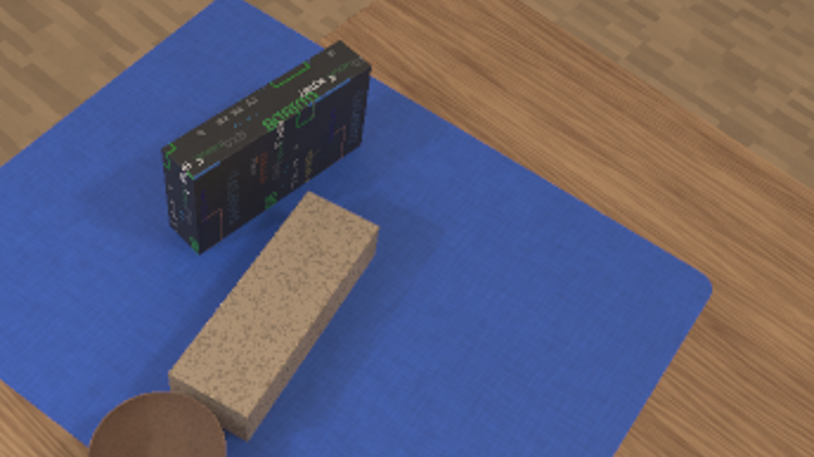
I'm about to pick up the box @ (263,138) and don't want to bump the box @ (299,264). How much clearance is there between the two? around 0.028 metres
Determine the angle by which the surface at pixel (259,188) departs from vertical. around 0°
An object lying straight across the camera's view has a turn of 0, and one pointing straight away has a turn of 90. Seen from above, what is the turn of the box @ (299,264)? around 62°
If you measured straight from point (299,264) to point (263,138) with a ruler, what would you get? around 0.094 metres
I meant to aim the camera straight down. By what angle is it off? around 36°
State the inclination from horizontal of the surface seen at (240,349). around 0°
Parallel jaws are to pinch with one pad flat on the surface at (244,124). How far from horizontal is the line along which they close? around 90°
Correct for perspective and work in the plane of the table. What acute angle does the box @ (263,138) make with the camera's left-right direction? around 45°
